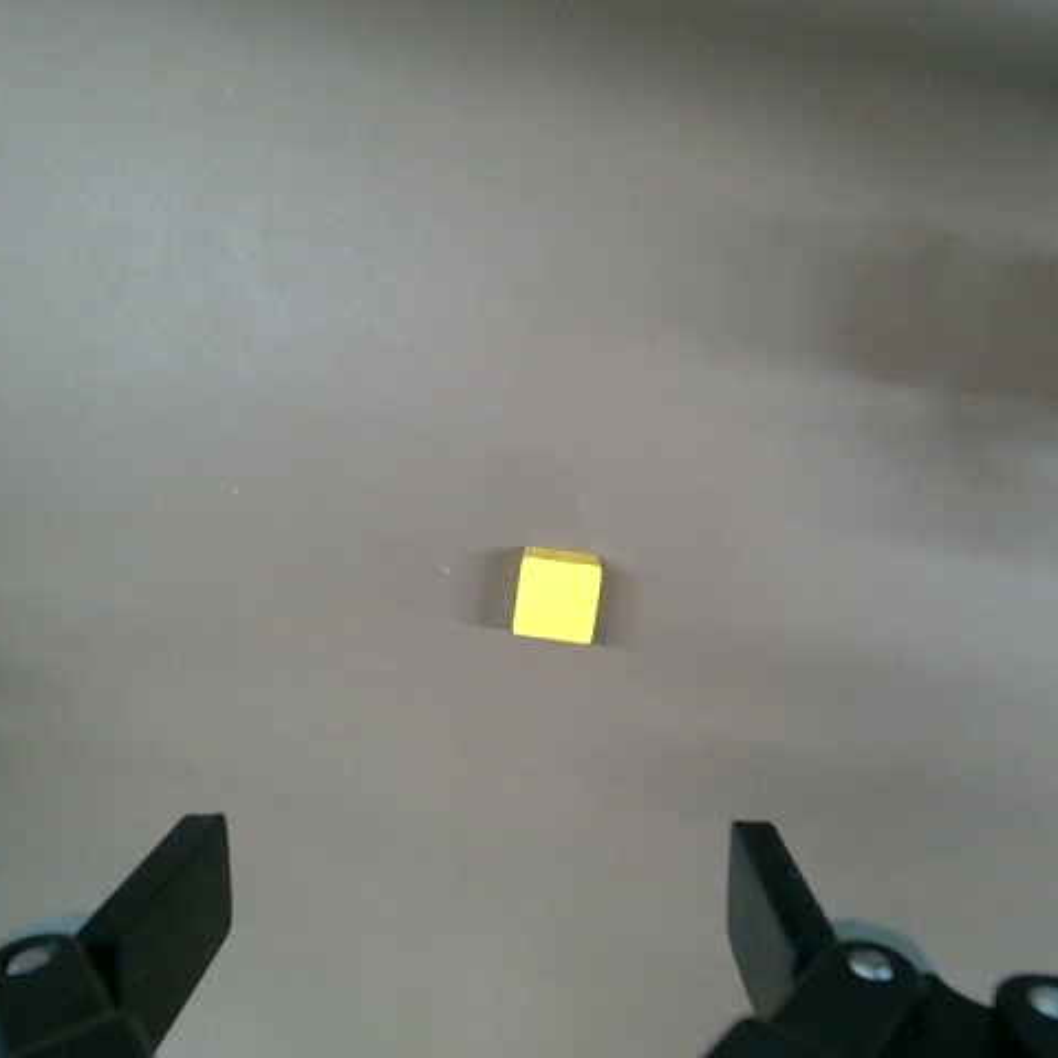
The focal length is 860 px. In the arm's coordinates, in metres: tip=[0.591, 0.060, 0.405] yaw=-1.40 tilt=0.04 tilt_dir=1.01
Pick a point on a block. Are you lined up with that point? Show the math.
Block: at (556, 596)
Where the gripper would land: (535, 575)
Gap right in the image ≈ 0.012 m
Gap up in the image ≈ -0.012 m
Image right, in the arm's axes = (cos(yaw), sin(yaw)) = (cos(-1.40), sin(-1.40)) = (0.170, -0.985)
Image up, in the arm's axes = (-sin(yaw), cos(yaw)) = (0.985, 0.170)
Move = gap right × image right + gap up × image up = 0.012 × (0.170, -0.985) + (-0.012) × (0.985, 0.170) = (-0.010, -0.014) m
Target = tip + move = (0.591, 0.060) + (-0.010, -0.014) = (0.581, 0.046) m
Distance to move = √((-0.010)² + (-0.014)²) = 0.017 m
Lined up (within 0.02 m)? 0.017 < 0.02, so yes
